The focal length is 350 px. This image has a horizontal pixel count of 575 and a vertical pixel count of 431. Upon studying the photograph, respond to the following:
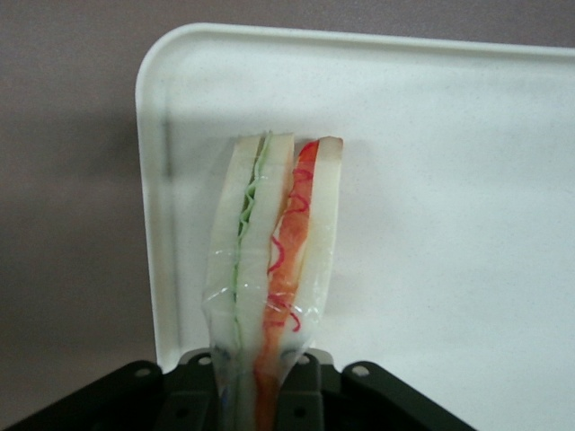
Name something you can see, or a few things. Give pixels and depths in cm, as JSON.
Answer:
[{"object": "sandwich", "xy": [275, 259], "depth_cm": 12.2}]

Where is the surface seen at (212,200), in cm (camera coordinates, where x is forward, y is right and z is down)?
(18.9, -4.2, -1.1)

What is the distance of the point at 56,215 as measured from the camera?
7.68 inches

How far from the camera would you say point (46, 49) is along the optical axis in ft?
0.550

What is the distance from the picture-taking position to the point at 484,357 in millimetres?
223

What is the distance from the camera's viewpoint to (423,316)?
21.3 cm

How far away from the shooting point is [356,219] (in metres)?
0.193

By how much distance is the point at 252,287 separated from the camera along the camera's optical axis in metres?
0.118

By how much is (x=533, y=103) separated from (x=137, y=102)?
197mm

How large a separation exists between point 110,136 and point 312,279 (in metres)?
0.134

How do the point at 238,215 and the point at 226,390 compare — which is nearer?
the point at 226,390

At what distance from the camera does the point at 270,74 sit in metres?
0.169

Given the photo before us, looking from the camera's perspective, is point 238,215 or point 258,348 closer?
point 258,348

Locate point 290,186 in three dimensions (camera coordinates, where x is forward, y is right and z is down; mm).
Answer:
(141, 0, -14)

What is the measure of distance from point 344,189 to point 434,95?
64 mm

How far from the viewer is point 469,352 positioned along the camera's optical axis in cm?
22.1

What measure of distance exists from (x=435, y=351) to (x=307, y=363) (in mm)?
141

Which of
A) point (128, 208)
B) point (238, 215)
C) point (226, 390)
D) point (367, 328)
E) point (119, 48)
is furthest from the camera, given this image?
point (367, 328)
